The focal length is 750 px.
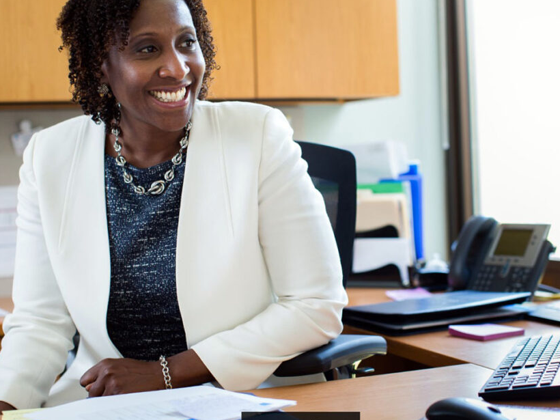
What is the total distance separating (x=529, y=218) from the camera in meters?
2.59

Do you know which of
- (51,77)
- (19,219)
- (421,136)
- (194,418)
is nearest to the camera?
(194,418)

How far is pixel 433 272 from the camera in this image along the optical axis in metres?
2.24

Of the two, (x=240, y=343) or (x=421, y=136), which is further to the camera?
(x=421, y=136)

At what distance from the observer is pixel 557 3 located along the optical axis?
96.4 inches

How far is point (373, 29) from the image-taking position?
2.53m

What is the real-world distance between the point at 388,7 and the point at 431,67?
51 cm

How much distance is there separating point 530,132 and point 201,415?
199 centimetres

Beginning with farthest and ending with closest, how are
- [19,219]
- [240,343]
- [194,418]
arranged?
[19,219]
[240,343]
[194,418]

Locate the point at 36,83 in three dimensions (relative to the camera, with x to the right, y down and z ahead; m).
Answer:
(-0.73, -0.38, 2.22)

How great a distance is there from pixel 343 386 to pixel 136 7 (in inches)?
32.9

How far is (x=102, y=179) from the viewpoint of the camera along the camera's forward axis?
1.50 metres

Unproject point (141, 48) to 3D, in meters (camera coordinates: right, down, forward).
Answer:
(-0.27, -0.32, 1.47)

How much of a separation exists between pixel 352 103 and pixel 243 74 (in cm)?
63

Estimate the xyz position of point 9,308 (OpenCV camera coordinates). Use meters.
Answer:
(-0.82, 0.30, 2.27)

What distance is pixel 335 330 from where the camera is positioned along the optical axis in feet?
4.53

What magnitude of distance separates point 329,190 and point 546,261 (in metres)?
0.67

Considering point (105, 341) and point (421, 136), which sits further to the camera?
point (421, 136)

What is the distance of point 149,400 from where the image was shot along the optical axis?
3.34 ft

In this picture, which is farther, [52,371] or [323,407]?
[52,371]

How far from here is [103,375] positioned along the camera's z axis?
126 cm

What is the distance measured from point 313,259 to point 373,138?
5.34 feet

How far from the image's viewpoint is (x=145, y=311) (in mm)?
1461
